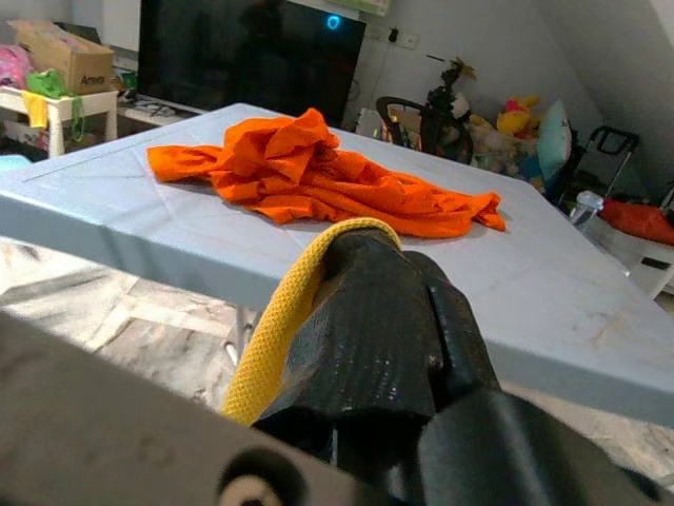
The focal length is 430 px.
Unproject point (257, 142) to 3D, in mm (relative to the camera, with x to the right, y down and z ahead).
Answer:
(-84, -114, 460)

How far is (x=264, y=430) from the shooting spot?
6.8 centimetres

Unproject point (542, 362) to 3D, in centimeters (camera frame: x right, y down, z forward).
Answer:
(18.0, 9.9, 36.0)

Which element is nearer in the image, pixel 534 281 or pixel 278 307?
pixel 278 307

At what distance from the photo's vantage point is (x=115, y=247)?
364mm

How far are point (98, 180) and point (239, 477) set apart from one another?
1.503 feet

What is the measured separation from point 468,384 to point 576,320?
42.8cm

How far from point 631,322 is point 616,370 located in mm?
136

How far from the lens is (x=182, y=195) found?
0.455 m

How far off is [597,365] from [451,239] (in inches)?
9.16

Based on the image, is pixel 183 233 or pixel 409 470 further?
pixel 183 233

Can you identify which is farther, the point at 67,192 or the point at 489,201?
the point at 489,201

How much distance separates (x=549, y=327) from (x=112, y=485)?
43.0 cm

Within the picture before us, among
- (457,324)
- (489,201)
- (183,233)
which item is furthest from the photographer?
(489,201)

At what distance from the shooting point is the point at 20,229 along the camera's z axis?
1.209 ft

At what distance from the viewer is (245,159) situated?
457 millimetres

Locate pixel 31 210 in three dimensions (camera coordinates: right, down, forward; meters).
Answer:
(-0.262, -0.032, 0.362)

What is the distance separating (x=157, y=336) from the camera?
1513mm

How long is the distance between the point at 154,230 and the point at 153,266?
0.107 feet

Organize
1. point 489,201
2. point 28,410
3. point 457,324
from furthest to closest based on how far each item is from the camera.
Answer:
point 489,201 → point 457,324 → point 28,410

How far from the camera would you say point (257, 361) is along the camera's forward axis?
0.092 m

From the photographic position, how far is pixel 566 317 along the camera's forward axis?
0.434 metres

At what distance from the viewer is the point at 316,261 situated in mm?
94
